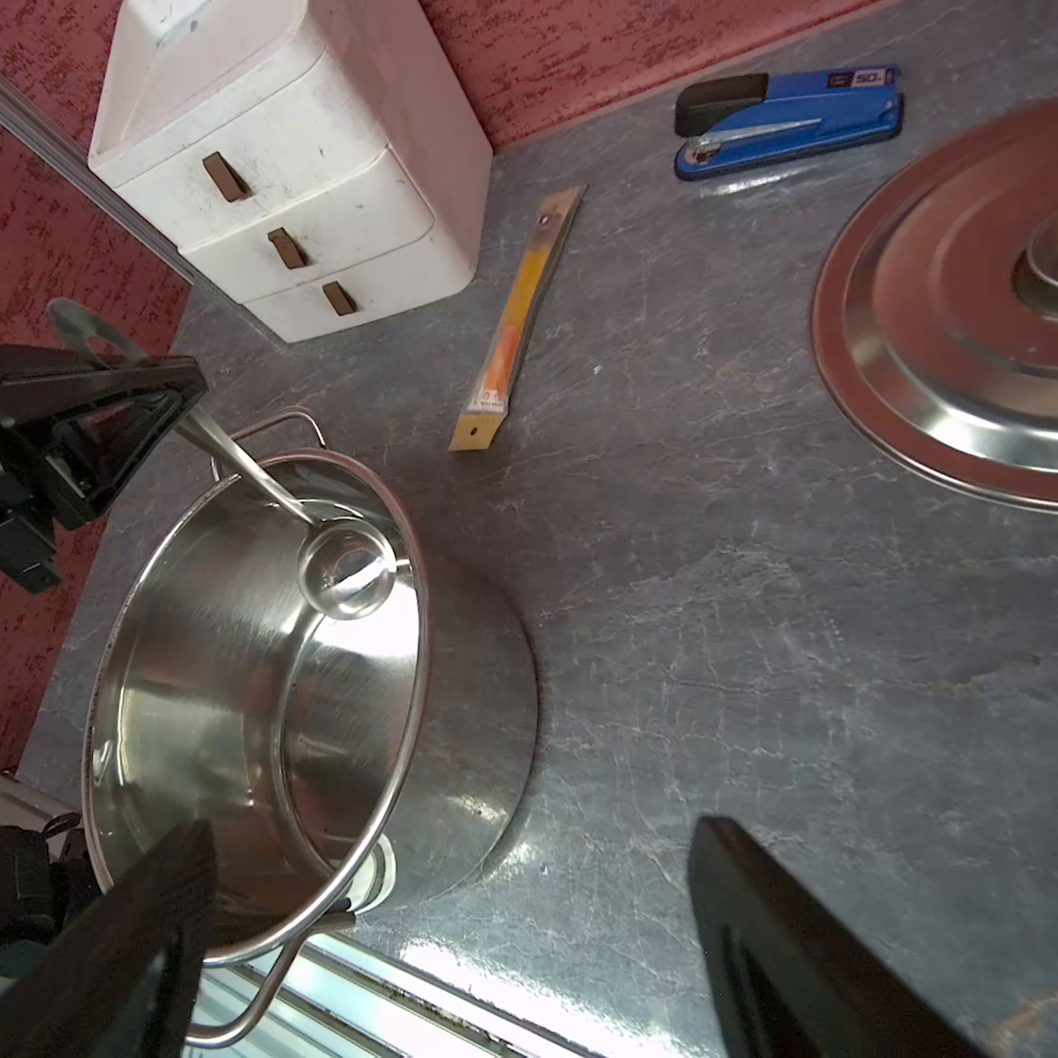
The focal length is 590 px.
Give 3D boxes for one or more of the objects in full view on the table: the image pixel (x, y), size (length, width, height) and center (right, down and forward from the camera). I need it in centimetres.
1. yellow packaged tool: [487, 407]; [25.9, 3.9, 1.6]; [-0.6, -18.2, 53.8] cm

